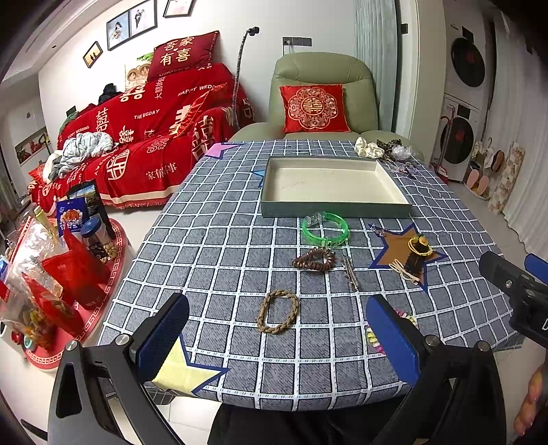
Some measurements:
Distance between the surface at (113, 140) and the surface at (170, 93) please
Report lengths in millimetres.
Best guess: 734 millimetres.
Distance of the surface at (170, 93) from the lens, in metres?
Around 1.336 metres.
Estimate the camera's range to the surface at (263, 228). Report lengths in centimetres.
Estimated at 35.4 centimetres.
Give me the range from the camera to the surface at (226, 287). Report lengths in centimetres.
I'd say 27.5 centimetres.
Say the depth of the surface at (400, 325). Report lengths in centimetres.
Depth: 7.4 centimetres.
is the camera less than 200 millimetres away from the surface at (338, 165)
No.
